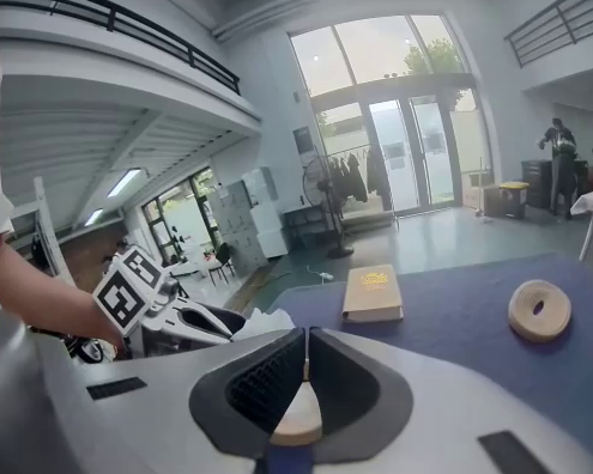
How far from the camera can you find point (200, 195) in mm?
4051

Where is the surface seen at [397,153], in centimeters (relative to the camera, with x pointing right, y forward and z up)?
(192.0, 299.5, 161.8)

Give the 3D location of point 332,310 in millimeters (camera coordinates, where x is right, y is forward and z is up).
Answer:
(117, 564, -244)

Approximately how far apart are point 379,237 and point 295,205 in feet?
5.50

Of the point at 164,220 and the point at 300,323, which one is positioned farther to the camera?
the point at 164,220

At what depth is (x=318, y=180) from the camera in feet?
10.60

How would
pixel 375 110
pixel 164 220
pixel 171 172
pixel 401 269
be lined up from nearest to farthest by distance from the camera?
pixel 401 269 → pixel 375 110 → pixel 171 172 → pixel 164 220

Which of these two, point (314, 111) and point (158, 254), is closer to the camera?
point (314, 111)

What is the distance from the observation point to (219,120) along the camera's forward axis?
216.8 centimetres

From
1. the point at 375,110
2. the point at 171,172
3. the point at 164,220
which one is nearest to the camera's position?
the point at 375,110

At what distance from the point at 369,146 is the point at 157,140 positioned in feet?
12.00

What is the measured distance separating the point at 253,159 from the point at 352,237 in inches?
95.87

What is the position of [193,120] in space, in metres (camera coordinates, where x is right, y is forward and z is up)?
(-1.561, 2.247, 1.731)

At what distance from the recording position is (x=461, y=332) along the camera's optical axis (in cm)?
30.8

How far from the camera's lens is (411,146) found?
2871 millimetres

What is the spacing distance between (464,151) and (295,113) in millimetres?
3424

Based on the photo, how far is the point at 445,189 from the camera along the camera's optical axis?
9.688ft

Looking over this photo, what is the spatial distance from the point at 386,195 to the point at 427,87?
236.5 centimetres

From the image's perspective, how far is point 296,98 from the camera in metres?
2.82

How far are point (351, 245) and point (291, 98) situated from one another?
9.408 ft

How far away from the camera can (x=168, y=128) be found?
7.025ft

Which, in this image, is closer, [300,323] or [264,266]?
[300,323]

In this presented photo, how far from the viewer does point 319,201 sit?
3.33m
